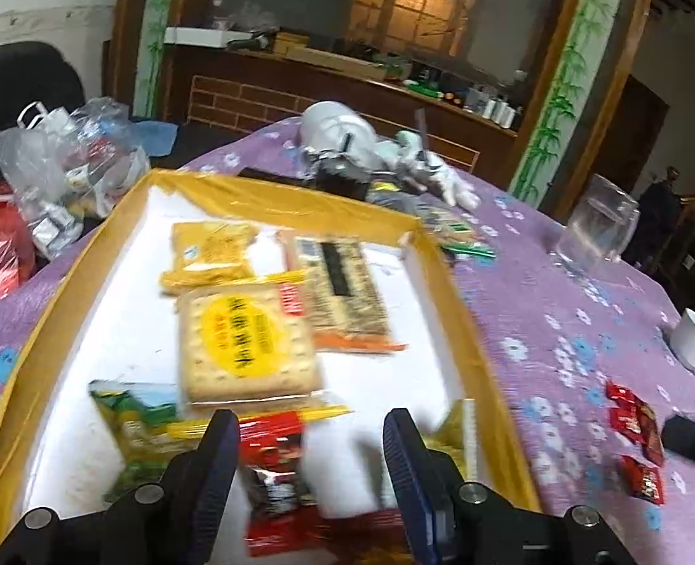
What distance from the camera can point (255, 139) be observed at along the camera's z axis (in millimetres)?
463

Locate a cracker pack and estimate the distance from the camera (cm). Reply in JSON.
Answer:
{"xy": [244, 346], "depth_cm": 18.0}

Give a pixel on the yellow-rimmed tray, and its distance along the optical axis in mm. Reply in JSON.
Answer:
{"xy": [127, 206], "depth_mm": 232}

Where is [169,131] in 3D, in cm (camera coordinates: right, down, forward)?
(-52.1, -46.7, 103.5)

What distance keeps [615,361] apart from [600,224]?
0.196 meters

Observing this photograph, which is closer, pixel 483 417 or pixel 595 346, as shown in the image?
pixel 483 417

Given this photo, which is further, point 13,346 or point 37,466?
point 13,346

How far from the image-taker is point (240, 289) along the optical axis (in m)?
0.209

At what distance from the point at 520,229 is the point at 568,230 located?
81 mm

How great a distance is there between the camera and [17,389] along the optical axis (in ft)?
0.368

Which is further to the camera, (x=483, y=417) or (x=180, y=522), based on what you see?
(x=483, y=417)

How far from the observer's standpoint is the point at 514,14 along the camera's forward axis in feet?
3.361

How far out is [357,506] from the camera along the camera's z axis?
0.160 metres

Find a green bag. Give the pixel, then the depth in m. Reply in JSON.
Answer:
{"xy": [136, 419], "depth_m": 0.133}

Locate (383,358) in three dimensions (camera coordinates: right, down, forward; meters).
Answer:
(0.023, 0.047, 0.242)

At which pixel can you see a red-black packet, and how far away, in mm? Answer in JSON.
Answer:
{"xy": [276, 492], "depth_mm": 138}

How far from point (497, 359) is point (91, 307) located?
282 mm

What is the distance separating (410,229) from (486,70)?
117.7cm

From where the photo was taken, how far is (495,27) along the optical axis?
3.512ft

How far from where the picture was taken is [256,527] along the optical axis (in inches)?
5.17

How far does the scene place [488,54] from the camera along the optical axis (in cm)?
113.4
